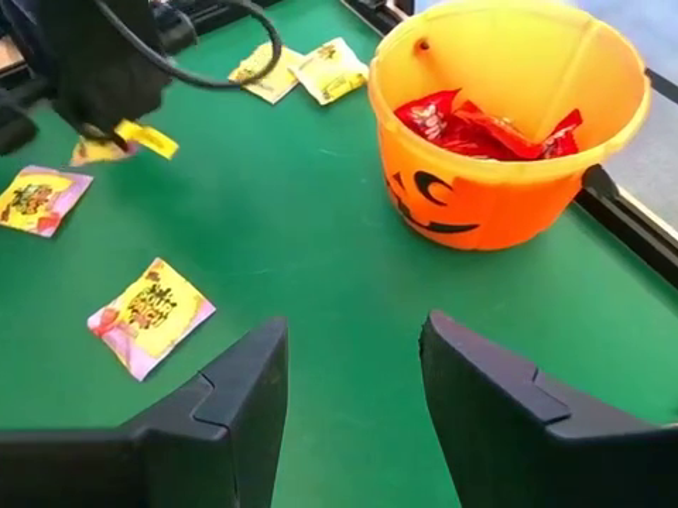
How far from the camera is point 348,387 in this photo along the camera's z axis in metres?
0.34

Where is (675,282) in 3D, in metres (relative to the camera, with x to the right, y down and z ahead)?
(0.264, 0.023, 0.370)

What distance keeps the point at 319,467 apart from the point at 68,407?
0.664 feet

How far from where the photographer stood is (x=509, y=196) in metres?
0.30

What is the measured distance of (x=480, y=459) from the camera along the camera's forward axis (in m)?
0.08

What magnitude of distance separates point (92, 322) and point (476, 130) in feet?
1.20

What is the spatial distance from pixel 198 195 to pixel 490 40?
0.29 m

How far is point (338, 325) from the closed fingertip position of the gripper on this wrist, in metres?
0.26

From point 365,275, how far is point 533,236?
150 millimetres

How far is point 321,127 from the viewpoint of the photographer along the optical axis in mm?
486

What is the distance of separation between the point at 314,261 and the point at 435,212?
0.382ft

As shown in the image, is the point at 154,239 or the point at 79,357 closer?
the point at 79,357

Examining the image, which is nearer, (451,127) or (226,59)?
(451,127)

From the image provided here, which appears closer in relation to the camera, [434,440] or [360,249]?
[434,440]

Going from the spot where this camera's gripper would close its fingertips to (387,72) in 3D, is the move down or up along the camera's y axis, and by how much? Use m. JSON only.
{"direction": "up", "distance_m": 0.156}

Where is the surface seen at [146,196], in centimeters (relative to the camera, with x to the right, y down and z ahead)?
(-19.4, -5.8, 45.1)

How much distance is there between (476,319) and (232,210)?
24.0 cm

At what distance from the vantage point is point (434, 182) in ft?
1.03

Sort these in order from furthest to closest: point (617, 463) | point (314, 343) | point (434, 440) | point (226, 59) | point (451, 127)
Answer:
point (226, 59) > point (451, 127) > point (314, 343) > point (434, 440) > point (617, 463)

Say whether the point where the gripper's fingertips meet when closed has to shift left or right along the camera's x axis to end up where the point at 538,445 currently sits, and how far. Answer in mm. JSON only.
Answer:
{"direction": "right", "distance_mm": 21}

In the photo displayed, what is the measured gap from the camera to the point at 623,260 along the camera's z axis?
0.39 m

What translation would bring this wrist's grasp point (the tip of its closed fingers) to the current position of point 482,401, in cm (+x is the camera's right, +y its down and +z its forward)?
(1.8, 0.5, -3.5)

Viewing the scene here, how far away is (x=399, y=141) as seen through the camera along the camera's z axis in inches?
12.12

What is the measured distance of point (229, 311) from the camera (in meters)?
0.38

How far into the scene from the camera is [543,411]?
0.06 meters

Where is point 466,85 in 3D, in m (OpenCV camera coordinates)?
(0.110, -0.146, 0.402)

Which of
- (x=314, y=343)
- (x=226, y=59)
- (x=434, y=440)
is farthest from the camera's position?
(x=226, y=59)
